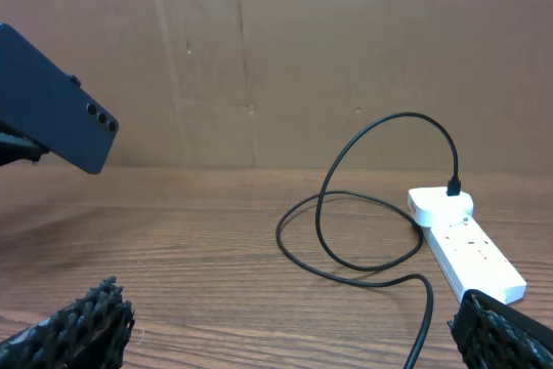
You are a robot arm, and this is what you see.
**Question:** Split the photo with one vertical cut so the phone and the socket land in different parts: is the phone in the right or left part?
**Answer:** Left.

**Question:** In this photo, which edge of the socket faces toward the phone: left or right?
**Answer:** Left.

